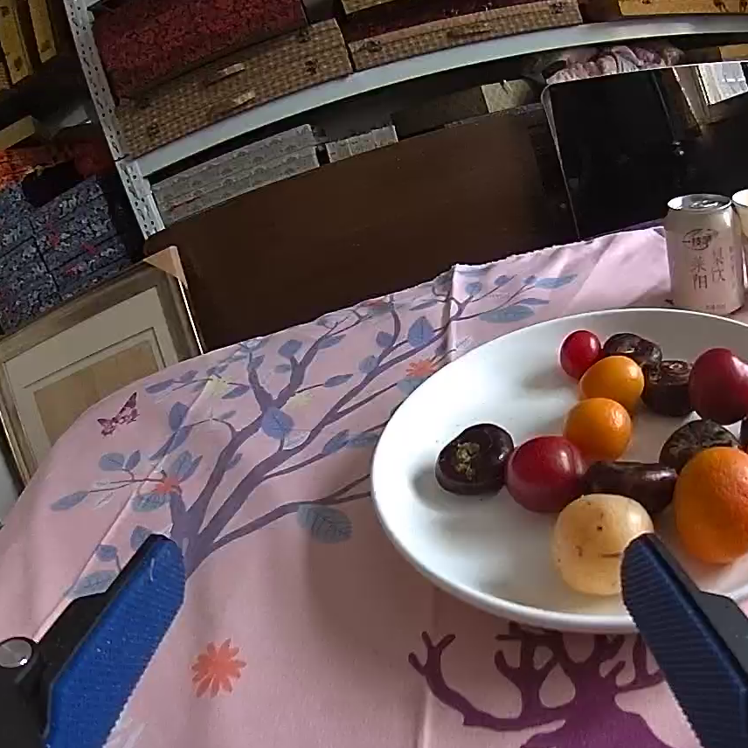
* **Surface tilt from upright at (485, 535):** 83 deg
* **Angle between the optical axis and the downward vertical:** 64 deg
